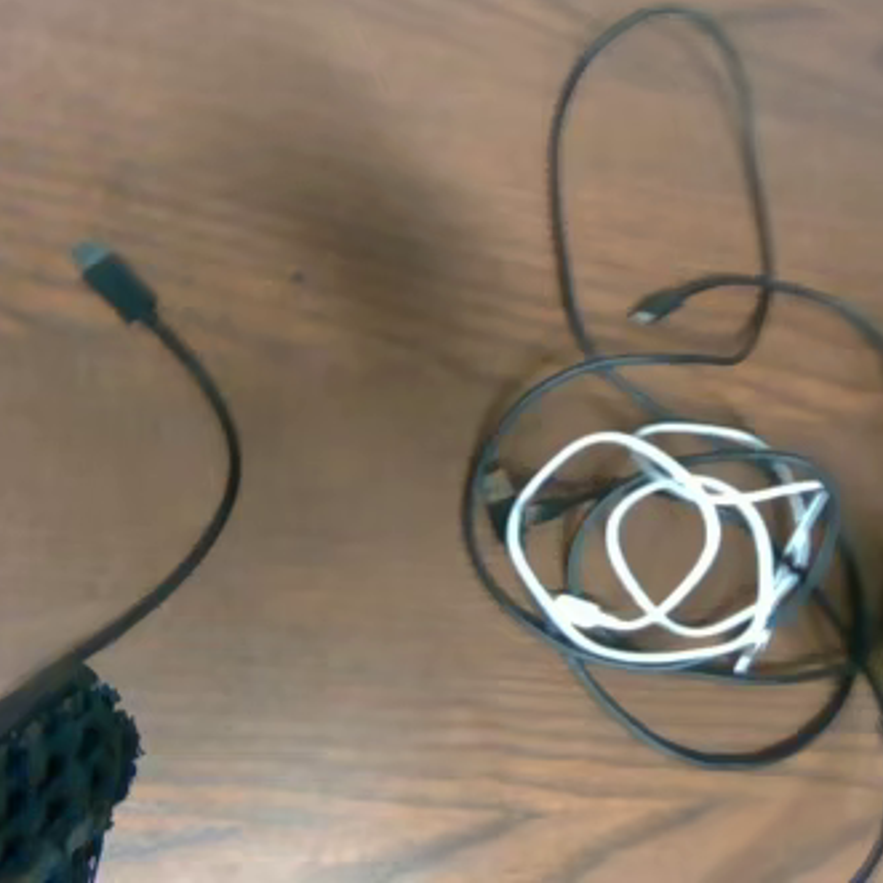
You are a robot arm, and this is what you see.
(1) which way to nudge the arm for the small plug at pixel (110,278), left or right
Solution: Going by the photo, left.
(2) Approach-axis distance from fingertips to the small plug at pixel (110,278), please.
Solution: 0.268 m along the approach axis.
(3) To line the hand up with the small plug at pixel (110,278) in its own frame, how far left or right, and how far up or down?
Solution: It's 0.162 m left and 0.037 m down in the gripper's frame.
